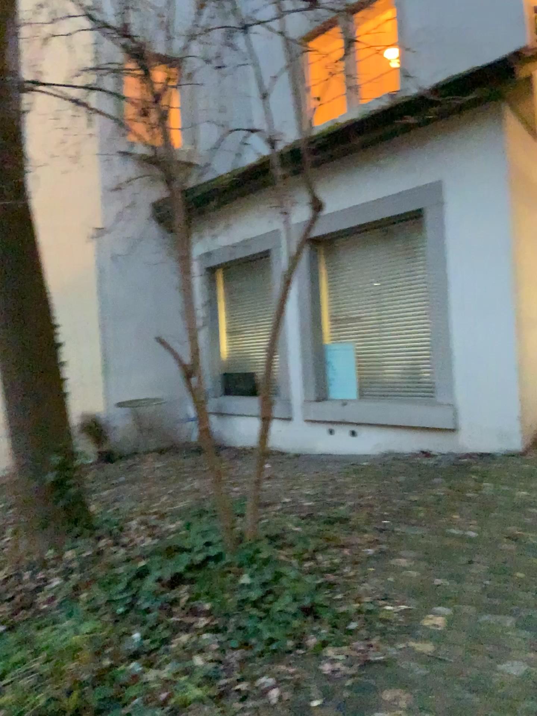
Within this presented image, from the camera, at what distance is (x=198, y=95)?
2992 mm

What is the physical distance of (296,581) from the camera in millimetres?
2707

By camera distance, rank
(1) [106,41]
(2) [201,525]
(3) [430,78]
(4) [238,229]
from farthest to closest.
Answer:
(4) [238,229], (2) [201,525], (1) [106,41], (3) [430,78]

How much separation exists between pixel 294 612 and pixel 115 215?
236 centimetres

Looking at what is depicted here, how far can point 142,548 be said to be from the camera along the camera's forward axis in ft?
9.82

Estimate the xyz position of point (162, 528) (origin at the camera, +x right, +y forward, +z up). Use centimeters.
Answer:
(-59, 332, -100)

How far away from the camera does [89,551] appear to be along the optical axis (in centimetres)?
297

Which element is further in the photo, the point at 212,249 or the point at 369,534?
the point at 212,249

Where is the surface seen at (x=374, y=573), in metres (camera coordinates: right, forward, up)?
(0.51, 2.84, -1.06)

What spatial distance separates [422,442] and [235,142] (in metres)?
3.01

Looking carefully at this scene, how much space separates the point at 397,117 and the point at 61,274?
2.12 m

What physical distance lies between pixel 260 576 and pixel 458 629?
0.89 m

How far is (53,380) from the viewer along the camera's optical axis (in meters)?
3.38

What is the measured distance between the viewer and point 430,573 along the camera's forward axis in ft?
9.15

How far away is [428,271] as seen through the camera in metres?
4.96

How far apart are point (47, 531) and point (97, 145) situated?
216 centimetres

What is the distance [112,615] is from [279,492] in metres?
1.90

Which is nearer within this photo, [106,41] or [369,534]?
[106,41]

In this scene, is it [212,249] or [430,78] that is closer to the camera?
[430,78]

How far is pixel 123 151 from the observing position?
11.2ft

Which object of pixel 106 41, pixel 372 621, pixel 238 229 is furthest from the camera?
pixel 238 229

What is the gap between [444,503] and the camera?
3.75 meters

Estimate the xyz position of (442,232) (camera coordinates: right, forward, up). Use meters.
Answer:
(1.40, 4.78, 0.95)
